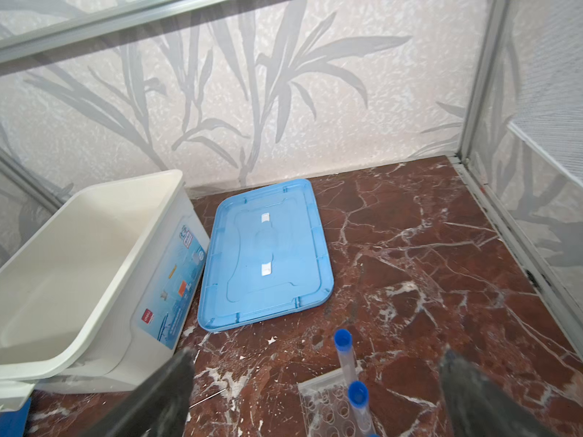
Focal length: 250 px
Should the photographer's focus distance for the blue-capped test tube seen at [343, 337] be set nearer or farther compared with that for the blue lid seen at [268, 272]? nearer
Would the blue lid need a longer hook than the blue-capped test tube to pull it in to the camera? yes
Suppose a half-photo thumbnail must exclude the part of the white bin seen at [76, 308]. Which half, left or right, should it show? right
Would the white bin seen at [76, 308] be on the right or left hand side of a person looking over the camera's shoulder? left
